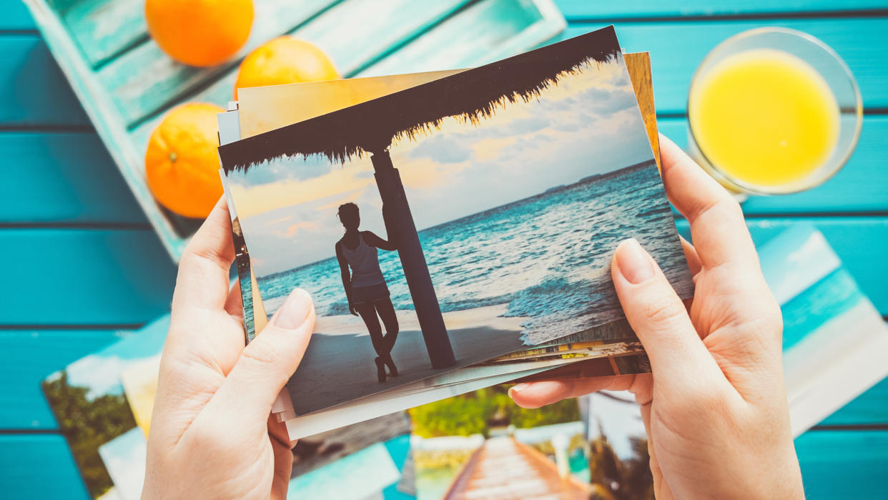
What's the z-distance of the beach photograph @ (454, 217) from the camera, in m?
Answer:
Looks like 0.242m.
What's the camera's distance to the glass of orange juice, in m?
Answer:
Close to 0.313m.
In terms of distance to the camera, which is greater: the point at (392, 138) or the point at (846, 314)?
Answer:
The point at (846, 314), by depth.
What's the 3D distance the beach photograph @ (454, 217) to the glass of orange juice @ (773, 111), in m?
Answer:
About 0.189m, straight-line.
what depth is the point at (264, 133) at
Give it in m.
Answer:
It's about 0.239m away.
